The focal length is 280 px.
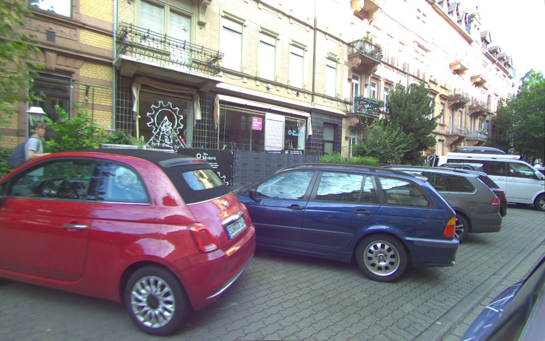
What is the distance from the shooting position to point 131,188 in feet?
8.38

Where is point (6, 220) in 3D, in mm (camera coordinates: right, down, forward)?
(-2493, 482, 2680)

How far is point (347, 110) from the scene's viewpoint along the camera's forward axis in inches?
721

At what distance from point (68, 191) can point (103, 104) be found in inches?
314

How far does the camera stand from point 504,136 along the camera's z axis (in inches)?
1710

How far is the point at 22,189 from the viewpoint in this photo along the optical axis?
286 centimetres

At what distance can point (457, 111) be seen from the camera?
3115 cm

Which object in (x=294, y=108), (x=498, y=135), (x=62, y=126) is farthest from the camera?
(x=498, y=135)

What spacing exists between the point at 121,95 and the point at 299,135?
9.48 meters

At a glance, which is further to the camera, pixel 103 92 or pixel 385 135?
pixel 385 135

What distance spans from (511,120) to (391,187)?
1707 inches

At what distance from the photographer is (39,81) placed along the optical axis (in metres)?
8.54

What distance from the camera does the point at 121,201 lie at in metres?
2.49

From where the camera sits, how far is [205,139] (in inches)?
473

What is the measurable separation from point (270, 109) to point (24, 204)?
40.6ft

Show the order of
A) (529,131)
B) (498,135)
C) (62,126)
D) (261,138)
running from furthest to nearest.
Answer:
(498,135) > (529,131) > (261,138) > (62,126)

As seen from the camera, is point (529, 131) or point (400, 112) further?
point (529, 131)

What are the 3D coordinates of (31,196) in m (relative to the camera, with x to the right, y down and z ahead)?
(-2.27, 0.27, 2.70)

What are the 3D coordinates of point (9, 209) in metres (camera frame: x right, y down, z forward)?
(-2.50, 0.39, 2.71)

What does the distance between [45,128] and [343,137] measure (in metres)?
16.0

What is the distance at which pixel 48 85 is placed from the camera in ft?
32.2

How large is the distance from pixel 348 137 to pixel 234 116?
774 cm
